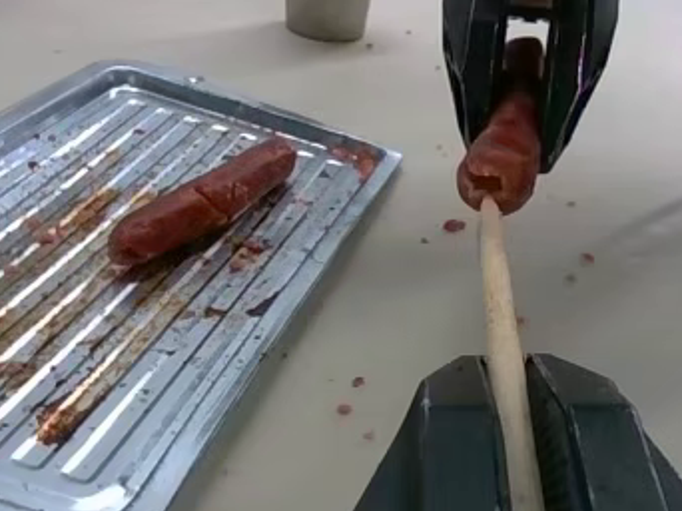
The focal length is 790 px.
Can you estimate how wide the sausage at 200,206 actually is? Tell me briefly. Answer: From the image, the width of the sausage at 200,206 is estimated at 1.9 centimeters.
